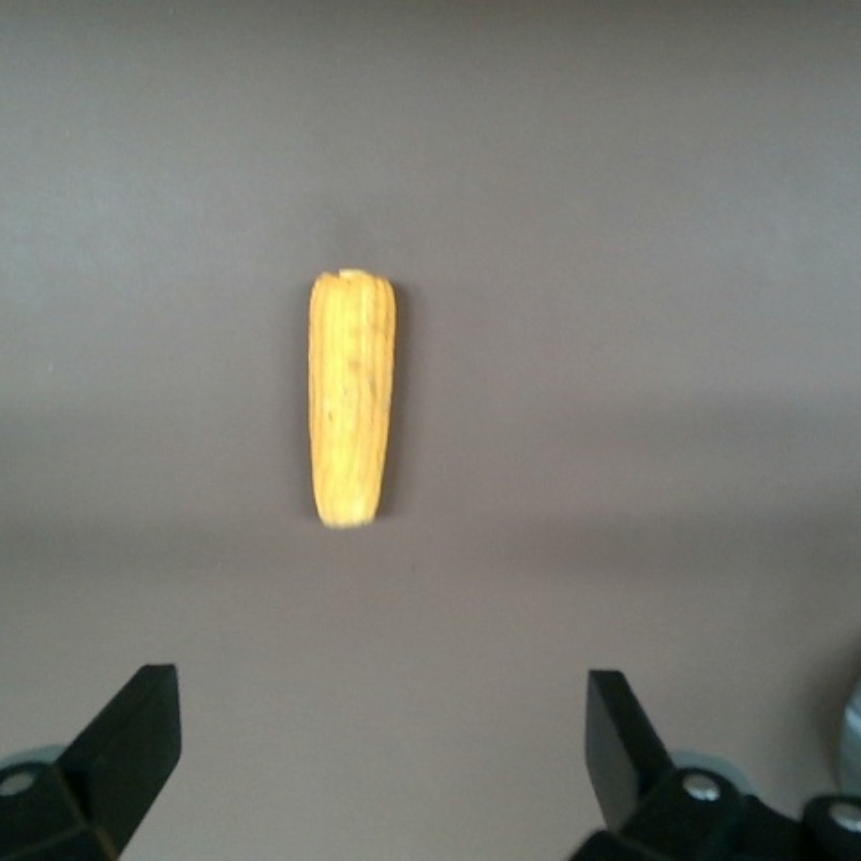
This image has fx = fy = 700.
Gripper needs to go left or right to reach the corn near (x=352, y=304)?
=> Left.
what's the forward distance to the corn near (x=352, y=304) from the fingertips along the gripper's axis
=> 25.3 cm.
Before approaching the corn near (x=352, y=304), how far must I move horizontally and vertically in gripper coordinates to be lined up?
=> 3.5 cm to the left, 10.6 cm up.
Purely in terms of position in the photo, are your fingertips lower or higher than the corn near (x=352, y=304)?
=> Lower.
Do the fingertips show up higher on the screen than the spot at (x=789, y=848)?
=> Yes.
